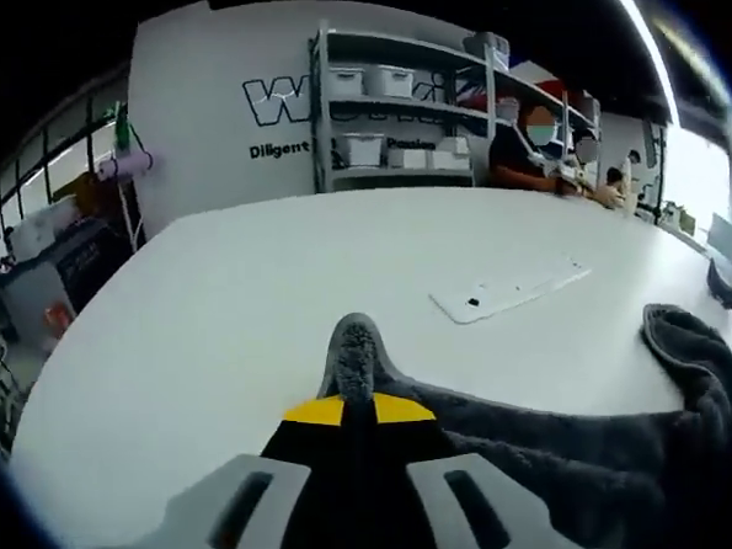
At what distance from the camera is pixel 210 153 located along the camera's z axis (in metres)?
1.783

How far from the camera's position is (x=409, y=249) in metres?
0.331

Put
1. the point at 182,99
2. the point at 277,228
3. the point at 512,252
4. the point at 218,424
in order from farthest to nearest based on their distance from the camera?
the point at 182,99 > the point at 277,228 > the point at 512,252 > the point at 218,424

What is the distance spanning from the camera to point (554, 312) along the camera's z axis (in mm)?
200

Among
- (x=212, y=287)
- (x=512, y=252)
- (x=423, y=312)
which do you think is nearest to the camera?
(x=423, y=312)

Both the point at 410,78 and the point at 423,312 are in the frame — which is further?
the point at 410,78

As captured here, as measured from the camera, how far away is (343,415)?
0.284ft

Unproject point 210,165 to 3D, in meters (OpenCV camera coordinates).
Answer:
(-1.353, -0.951, 1.829)

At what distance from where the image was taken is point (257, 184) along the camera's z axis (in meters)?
2.100

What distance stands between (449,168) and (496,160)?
77.2 cm

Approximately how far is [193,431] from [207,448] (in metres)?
0.016

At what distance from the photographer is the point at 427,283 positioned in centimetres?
25.2

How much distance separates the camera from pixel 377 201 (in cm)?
59.4

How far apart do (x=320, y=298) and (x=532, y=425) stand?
0.195 meters

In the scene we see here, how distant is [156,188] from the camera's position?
5.360 feet

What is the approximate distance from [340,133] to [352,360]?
244.3 centimetres

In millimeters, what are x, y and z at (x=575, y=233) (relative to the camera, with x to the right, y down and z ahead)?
(460, -91, 429)

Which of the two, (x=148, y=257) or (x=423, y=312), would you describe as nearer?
(x=423, y=312)

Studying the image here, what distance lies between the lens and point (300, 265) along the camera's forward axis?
0.294 metres

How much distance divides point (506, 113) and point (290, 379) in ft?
10.549

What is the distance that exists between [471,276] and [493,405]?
0.172m

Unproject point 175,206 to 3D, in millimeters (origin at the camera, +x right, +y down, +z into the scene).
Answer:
(-1702, -611, 1801)

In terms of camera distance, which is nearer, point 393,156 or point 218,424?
point 218,424
